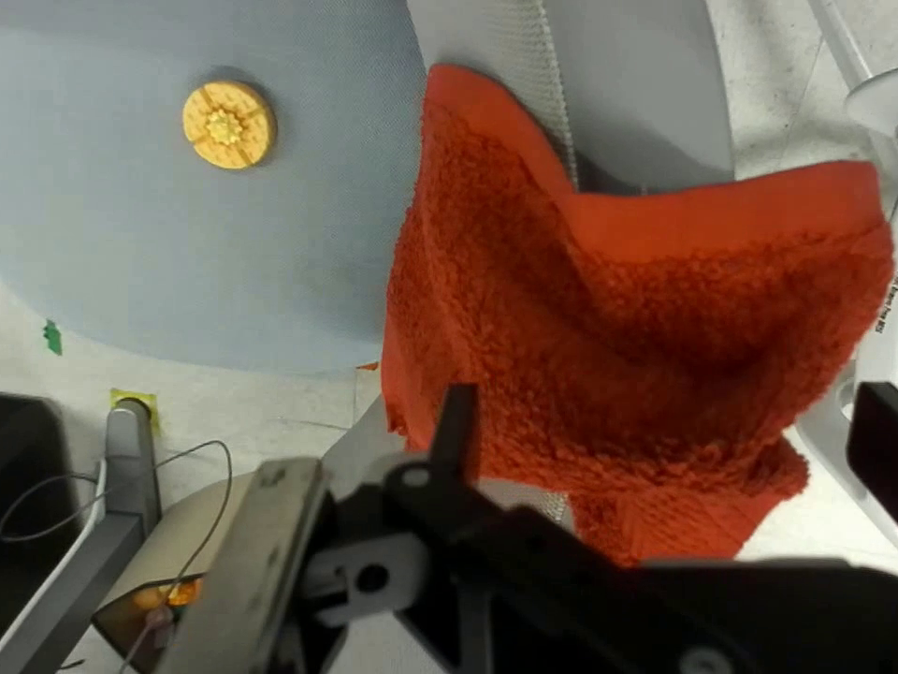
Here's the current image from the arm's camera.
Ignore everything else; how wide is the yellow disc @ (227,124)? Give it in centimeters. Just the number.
7.7
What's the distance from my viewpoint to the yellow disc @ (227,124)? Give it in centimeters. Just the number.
58.7
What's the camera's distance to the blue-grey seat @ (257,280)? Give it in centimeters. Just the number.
67.2
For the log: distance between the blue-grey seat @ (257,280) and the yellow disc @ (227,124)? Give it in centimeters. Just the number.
15.2
